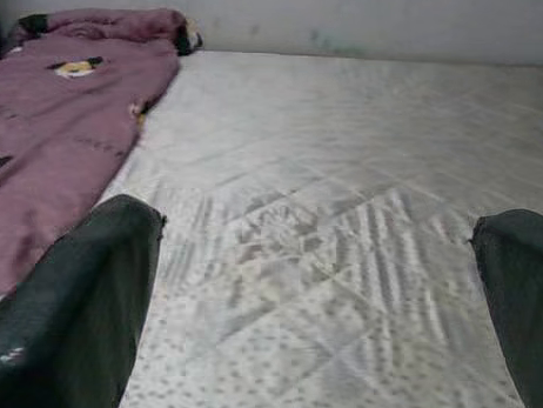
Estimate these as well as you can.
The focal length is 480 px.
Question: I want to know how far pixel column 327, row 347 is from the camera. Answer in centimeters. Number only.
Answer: 54.3

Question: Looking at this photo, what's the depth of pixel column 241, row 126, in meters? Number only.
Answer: 1.011

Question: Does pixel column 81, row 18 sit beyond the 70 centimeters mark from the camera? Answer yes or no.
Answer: yes

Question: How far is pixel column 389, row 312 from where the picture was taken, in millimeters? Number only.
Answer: 588

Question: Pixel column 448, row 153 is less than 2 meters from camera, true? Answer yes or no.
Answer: yes

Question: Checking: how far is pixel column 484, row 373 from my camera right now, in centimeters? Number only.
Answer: 51.6

